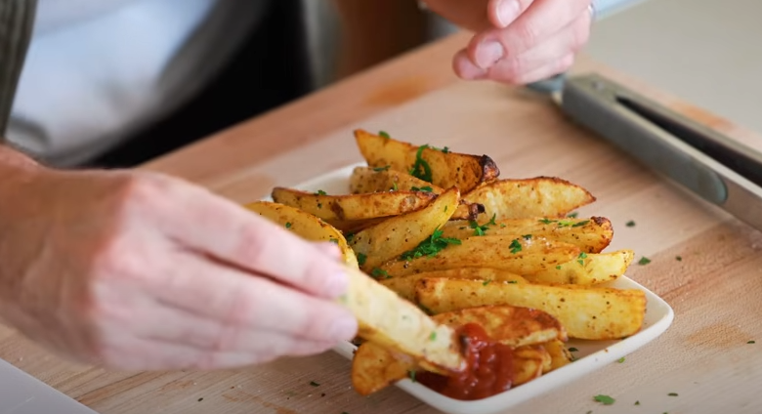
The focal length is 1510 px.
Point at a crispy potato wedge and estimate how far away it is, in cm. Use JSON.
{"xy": [546, 298], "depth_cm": 59.4}
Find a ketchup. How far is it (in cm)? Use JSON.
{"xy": [477, 369], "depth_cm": 57.2}
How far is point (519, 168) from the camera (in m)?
0.776
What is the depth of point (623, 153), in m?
0.784
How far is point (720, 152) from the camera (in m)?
0.734
